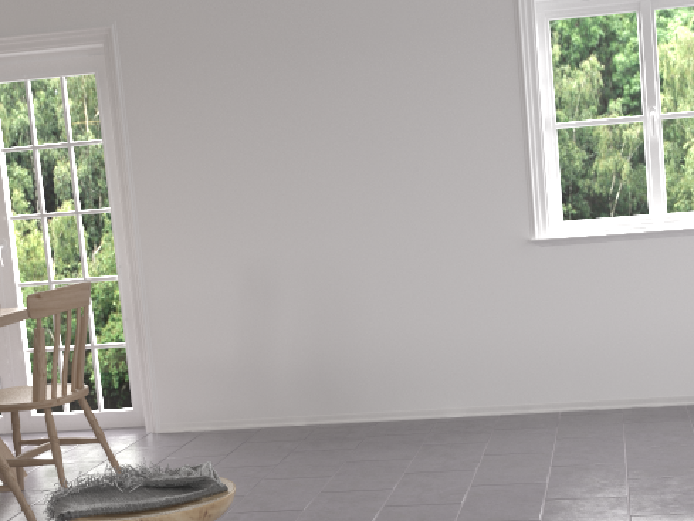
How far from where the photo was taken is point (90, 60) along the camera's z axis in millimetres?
6682

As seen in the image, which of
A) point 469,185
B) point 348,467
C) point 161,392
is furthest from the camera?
point 161,392

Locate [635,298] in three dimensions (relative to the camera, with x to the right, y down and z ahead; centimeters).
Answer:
(139, 18, 602)

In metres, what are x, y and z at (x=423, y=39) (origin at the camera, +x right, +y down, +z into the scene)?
(0.37, -1.07, 6.12)

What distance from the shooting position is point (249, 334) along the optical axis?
6.43 metres

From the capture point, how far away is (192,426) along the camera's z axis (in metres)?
6.53

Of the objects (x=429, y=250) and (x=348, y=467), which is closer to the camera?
(x=348, y=467)

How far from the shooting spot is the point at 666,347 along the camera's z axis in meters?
6.01

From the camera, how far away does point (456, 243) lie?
6.18 metres

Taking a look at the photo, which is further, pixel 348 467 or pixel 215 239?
pixel 215 239

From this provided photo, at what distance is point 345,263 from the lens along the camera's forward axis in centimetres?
630

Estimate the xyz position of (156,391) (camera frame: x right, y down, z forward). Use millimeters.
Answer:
(-982, 678, 6556)

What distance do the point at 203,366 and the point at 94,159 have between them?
1.25 metres

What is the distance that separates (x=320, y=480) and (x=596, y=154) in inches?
87.3

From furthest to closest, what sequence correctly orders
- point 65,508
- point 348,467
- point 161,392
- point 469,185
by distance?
point 161,392 → point 469,185 → point 348,467 → point 65,508

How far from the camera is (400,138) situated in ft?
20.3

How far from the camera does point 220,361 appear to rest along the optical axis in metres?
6.47

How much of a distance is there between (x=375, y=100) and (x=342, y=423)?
5.33 feet

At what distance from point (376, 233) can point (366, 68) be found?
2.63 feet

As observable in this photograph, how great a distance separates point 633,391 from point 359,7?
7.52ft

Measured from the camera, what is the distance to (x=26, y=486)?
5613 millimetres

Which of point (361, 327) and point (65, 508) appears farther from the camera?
point (361, 327)

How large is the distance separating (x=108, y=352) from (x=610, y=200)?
2775 millimetres
